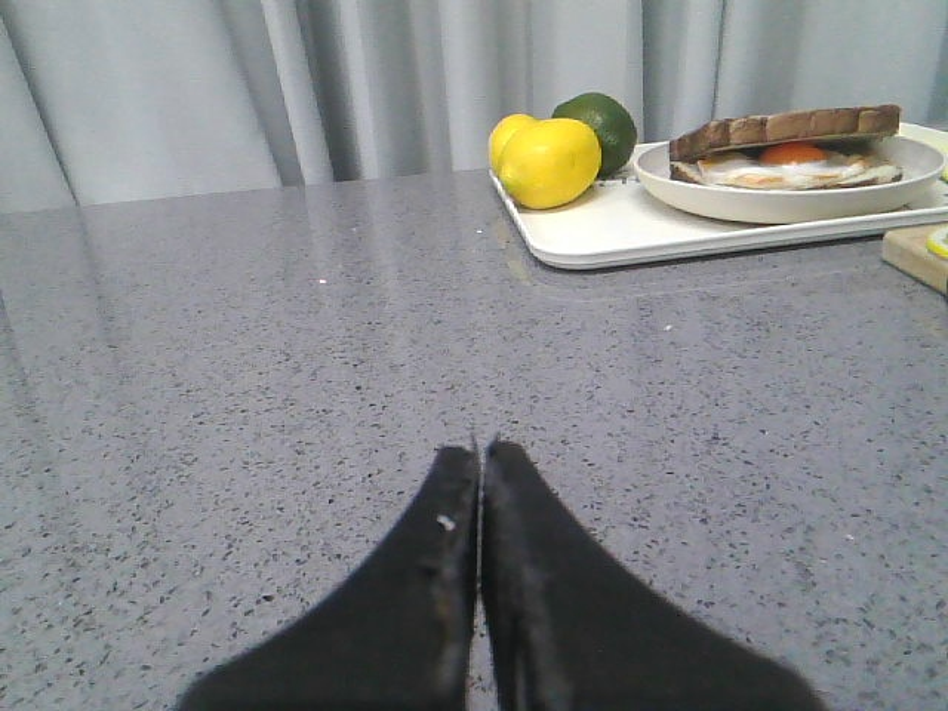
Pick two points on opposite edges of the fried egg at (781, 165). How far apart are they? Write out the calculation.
Physical size: about 13.2 cm
Opposite edges: (696, 165), (896, 165)
Apparent size = 896 - 696 = 200 px
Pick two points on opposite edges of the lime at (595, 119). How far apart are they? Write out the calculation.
Physical size: about 6.8 cm
Opposite edges: (577, 96), (627, 162)
Apparent size = sqrt((627 - 577)^2 + (162 - 96)^2) = 83 px
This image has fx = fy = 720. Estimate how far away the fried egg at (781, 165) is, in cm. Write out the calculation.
Distance from the camera = focal length * physical size / apparent size = 720 * 13.2 / 200 = 47.5 cm
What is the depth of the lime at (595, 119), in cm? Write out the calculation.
Distance from the camera = focal length * physical size / apparent size = 720 * 6.8 / 83 = 59.0 cm
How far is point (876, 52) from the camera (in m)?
0.717
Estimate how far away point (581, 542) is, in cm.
8.5
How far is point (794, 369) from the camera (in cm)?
30.0
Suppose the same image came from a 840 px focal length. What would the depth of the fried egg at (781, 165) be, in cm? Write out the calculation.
Distance from the camera = focal length * physical size / apparent size = 840 * 13.2 / 200 = 55.4 cm
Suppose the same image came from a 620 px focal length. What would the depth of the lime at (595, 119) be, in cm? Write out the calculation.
Distance from the camera = focal length * physical size / apparent size = 620 * 6.8 / 83 = 50.8 cm
